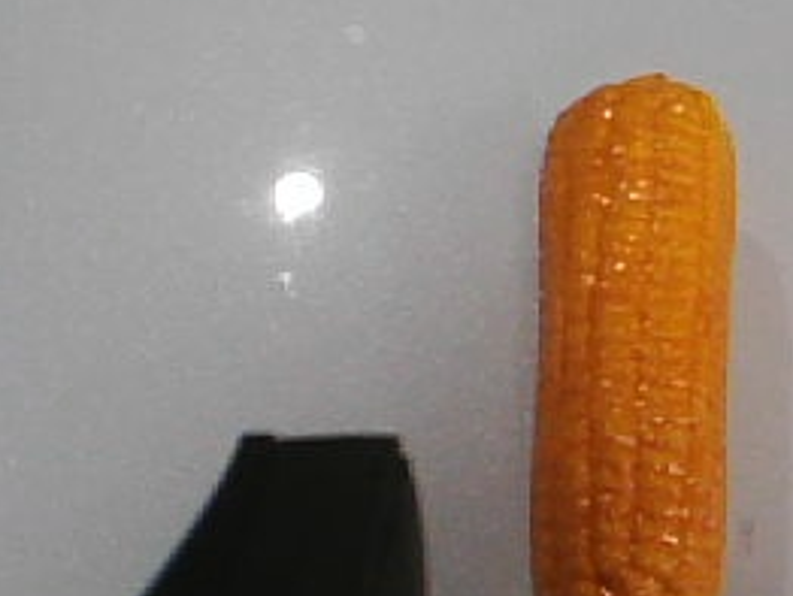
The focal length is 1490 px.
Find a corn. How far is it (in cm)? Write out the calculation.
Position in the image: (637, 192)
Edges: (540, 399), (725, 405)
Span in the image = √((725 − 540)² + (405 − 399)²) = 185 px
Actual span ≈ 3.7 cm
Distance = focal length × actual span / span in the image = 1490 × 3.7 / 185 = 29.8 cm
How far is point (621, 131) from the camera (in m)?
0.322
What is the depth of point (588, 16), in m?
0.394
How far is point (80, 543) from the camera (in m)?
0.324
